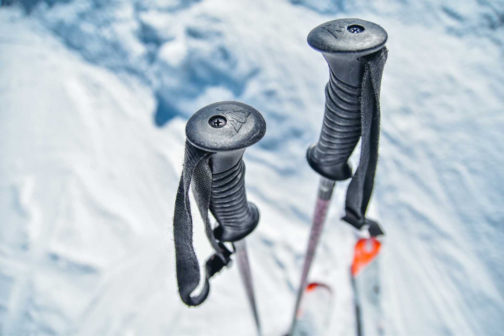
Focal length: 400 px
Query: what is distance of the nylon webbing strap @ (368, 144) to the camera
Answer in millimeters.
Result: 315 mm
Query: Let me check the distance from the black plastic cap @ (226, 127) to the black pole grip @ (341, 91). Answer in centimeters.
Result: 9.2 cm
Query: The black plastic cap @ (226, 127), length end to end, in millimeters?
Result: 51 mm
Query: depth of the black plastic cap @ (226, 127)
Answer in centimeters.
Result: 25.3 cm
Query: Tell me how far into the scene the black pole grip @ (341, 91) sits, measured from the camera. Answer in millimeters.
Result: 286 mm
